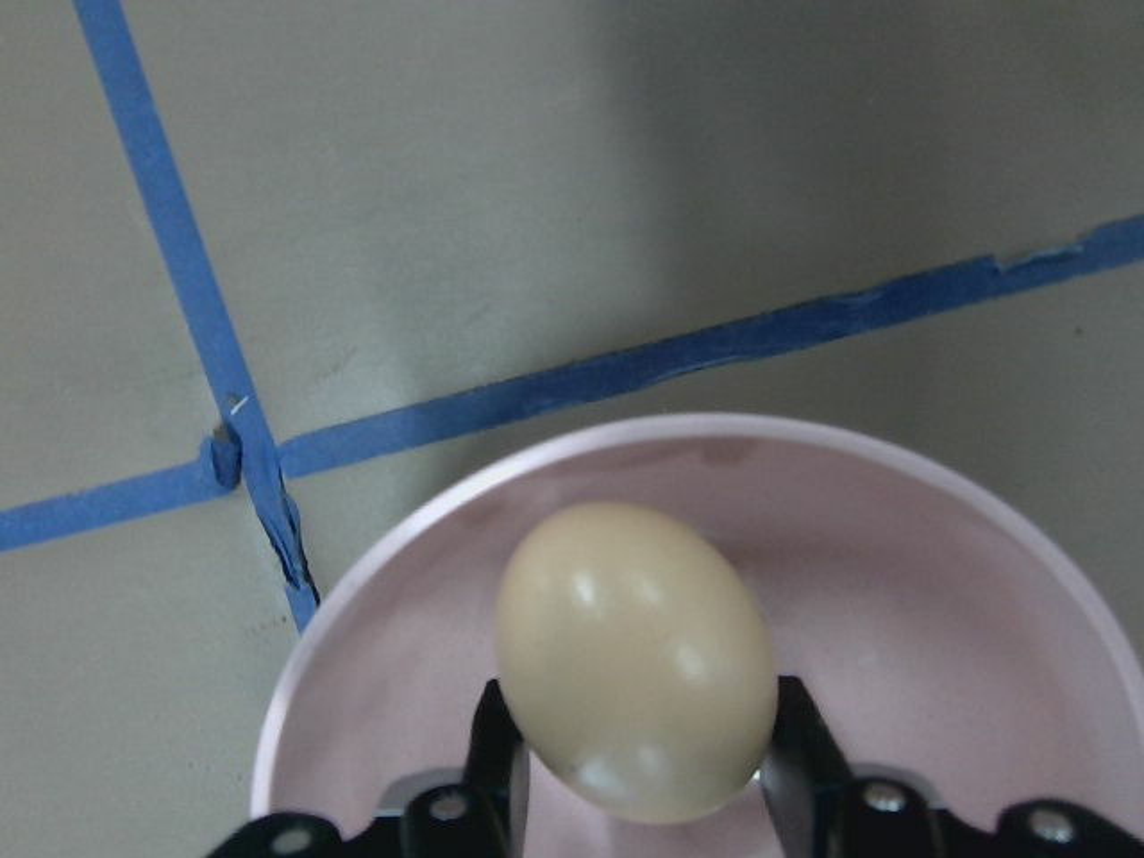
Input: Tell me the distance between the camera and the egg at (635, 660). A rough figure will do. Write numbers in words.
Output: One hundred thirty-three millimetres
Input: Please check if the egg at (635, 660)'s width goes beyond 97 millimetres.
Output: No
